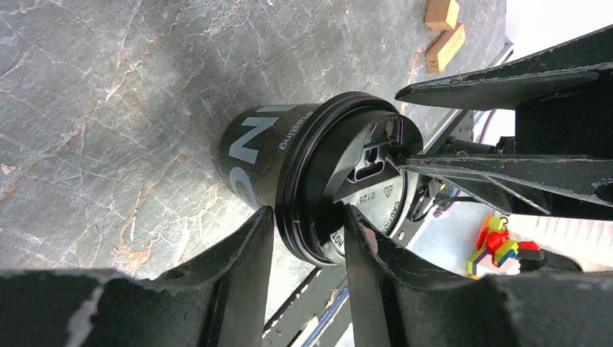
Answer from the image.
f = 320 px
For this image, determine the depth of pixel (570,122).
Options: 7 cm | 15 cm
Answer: 15 cm
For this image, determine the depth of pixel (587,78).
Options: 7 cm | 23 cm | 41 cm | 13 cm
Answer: 13 cm
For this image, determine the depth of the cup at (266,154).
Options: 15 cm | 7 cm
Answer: 15 cm
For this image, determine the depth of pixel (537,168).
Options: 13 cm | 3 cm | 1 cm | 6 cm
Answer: 13 cm
